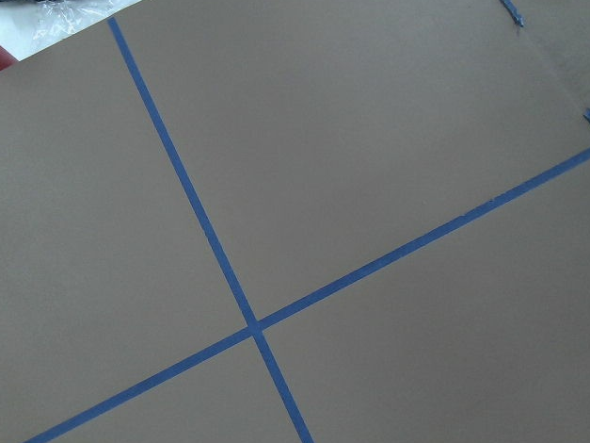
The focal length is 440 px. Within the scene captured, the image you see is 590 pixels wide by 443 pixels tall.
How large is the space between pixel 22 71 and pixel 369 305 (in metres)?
0.476

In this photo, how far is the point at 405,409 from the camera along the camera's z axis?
1.322ft

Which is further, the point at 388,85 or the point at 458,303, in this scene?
the point at 388,85

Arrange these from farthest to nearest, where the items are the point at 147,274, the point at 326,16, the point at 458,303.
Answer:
the point at 326,16 → the point at 147,274 → the point at 458,303

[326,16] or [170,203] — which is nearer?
[170,203]

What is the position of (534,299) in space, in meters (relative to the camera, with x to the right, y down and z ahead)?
(0.228, 0.074, 0.415)

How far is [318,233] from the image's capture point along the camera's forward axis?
1.454 feet

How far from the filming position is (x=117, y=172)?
473 mm

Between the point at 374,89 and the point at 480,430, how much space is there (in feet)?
1.149

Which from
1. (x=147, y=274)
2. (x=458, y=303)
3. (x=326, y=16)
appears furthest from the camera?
(x=326, y=16)

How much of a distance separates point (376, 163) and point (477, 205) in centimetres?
10.8

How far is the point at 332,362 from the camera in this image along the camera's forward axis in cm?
41.6

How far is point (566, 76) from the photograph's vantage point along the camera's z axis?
46.0 centimetres

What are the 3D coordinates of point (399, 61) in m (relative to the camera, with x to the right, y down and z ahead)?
(0.114, -0.174, 0.477)

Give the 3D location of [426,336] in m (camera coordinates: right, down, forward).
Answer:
(0.125, 0.109, 0.415)

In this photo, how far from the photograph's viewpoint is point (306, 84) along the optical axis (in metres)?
0.479

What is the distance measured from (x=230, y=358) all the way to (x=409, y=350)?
17.2cm

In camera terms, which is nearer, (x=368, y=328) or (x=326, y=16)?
(x=368, y=328)

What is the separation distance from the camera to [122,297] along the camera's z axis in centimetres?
44.3

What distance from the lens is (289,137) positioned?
46.8cm

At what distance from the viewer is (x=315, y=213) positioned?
448 mm

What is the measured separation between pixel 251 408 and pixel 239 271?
0.425 ft

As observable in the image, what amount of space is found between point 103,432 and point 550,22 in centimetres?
62.5
